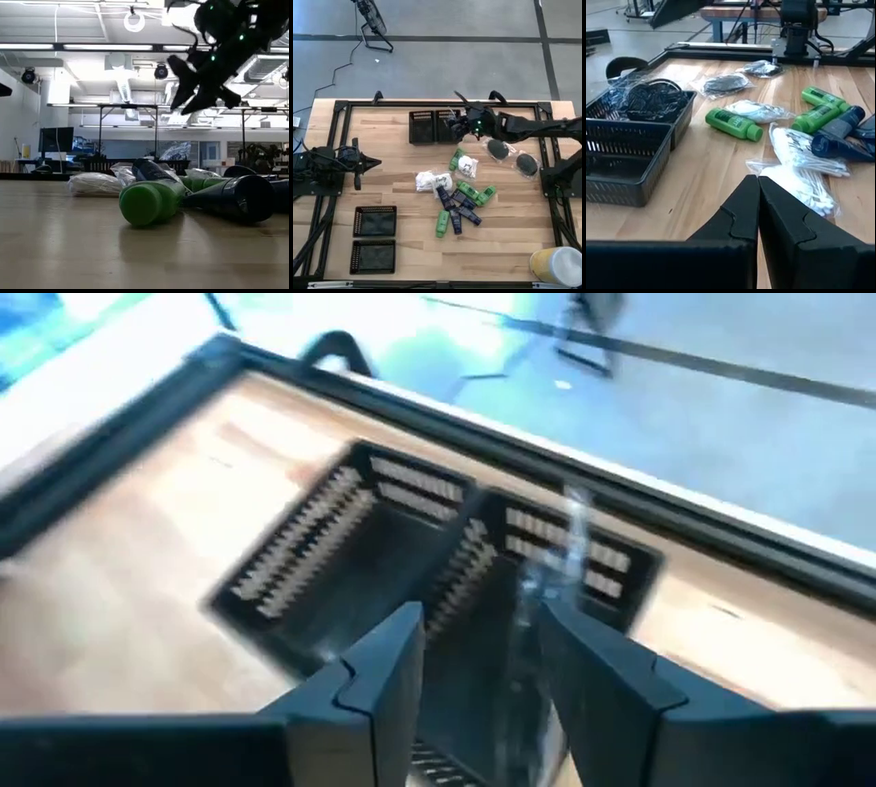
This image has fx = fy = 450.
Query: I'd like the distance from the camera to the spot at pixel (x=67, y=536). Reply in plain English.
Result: 0.416 m from the camera.
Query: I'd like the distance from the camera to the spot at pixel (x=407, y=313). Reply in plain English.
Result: 2.174 m from the camera.
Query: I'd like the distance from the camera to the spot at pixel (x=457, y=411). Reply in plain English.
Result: 0.374 m from the camera.
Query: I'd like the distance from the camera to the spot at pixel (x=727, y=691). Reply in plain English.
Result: 0.062 m from the camera.
